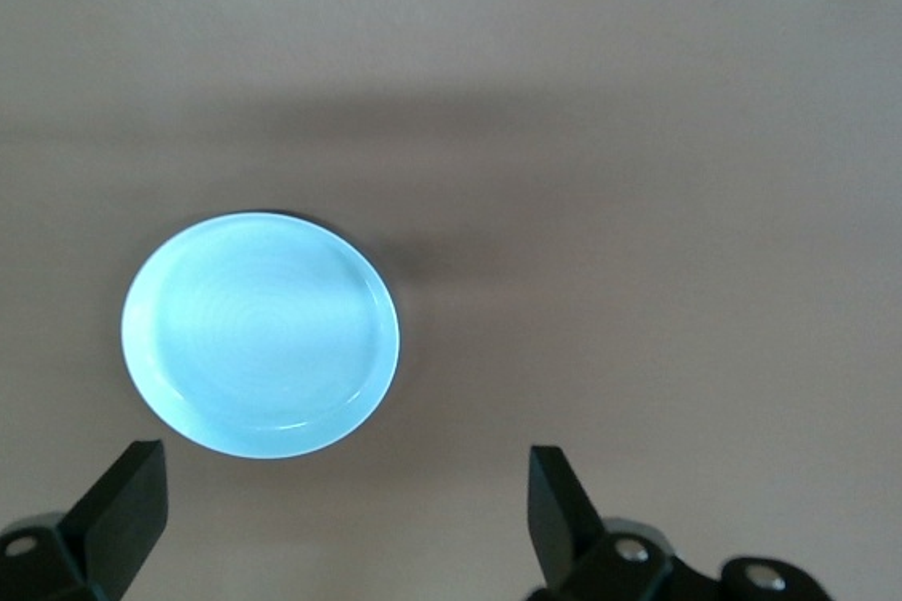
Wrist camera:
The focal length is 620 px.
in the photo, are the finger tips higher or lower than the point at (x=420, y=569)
higher
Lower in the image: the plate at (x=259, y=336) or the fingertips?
the fingertips
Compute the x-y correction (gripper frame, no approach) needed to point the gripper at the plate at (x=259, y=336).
left 0.081 meters / down 0.042 meters
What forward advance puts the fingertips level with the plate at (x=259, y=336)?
0.269 meters
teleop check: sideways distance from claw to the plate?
left 0.081 meters
